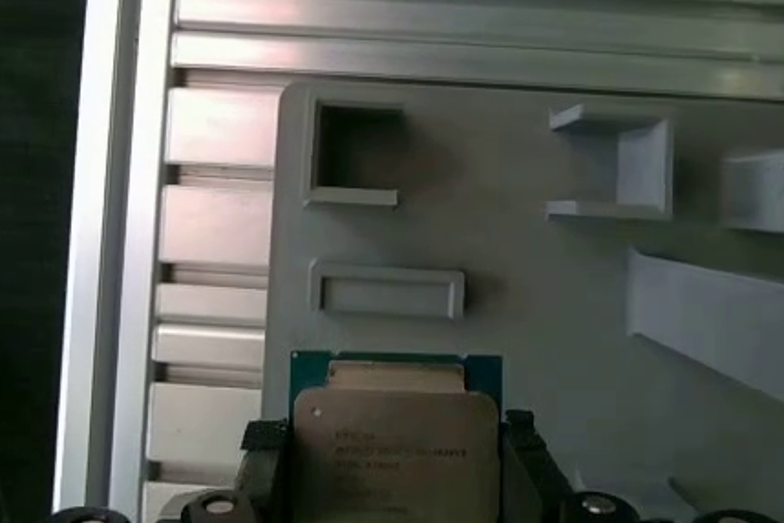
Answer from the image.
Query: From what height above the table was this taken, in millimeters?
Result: ~294 millimetres
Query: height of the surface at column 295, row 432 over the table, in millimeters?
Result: ~142 millimetres
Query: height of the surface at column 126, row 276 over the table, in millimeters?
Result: ~0 millimetres
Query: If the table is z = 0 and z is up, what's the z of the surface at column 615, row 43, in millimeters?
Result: ~0 millimetres
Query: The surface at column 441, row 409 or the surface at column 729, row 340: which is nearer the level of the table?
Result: The surface at column 729, row 340
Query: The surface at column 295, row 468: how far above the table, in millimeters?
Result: ~142 millimetres
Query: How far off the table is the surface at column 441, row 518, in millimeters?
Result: ~143 millimetres
